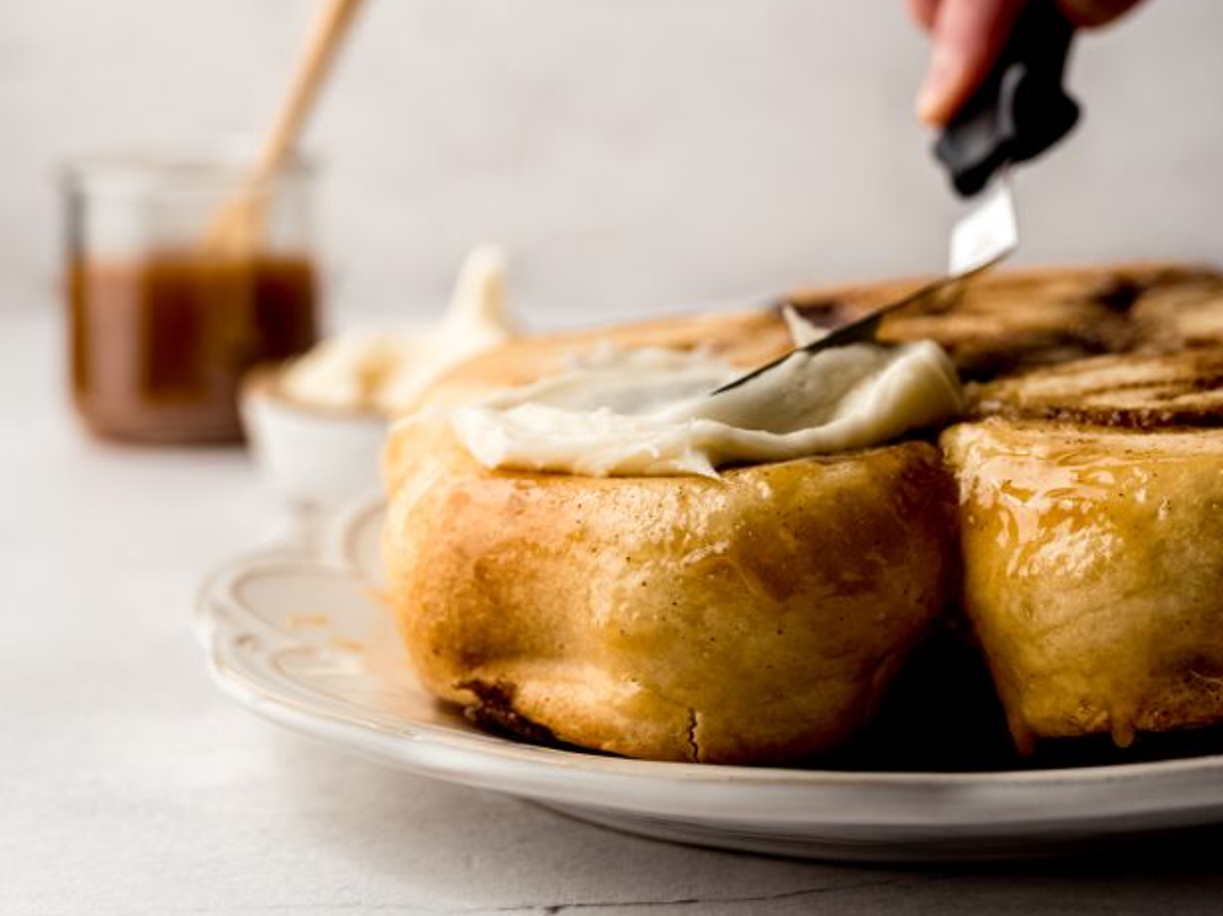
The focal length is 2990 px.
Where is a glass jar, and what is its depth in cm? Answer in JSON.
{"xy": [181, 290], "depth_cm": 81.0}
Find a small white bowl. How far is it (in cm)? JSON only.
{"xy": [312, 443], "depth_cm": 71.9}
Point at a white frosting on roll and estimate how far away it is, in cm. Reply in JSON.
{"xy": [702, 421], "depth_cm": 48.8}
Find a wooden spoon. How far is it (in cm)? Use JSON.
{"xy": [306, 80], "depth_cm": 81.0}
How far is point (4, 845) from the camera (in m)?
0.500
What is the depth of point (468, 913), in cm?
47.1
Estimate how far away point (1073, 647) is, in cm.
46.8
